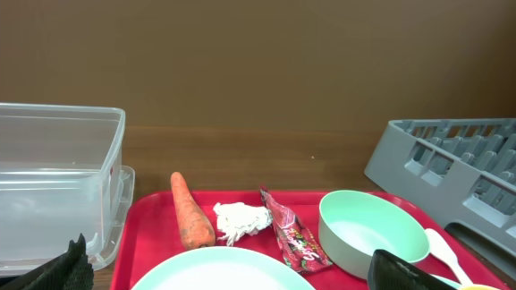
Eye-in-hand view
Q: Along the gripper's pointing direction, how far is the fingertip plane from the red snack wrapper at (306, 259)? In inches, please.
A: Around 6.8 in
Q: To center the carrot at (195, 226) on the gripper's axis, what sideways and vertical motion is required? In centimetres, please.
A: 3.8 cm to the left and 12.8 cm down
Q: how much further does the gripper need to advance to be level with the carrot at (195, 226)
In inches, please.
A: Around 7.1 in
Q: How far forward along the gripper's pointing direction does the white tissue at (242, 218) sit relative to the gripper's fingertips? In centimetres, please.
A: Around 20.4 cm
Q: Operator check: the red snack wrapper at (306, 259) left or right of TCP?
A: Right
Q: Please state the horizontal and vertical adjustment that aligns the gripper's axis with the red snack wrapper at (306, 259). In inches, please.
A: 3.3 in to the right and 6.6 in down
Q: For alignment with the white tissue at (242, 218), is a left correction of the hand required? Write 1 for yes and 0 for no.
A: 0
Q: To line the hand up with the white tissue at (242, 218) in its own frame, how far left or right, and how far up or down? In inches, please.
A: 0.6 in to the right and 5.4 in down
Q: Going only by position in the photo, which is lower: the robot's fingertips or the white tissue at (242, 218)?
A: The robot's fingertips
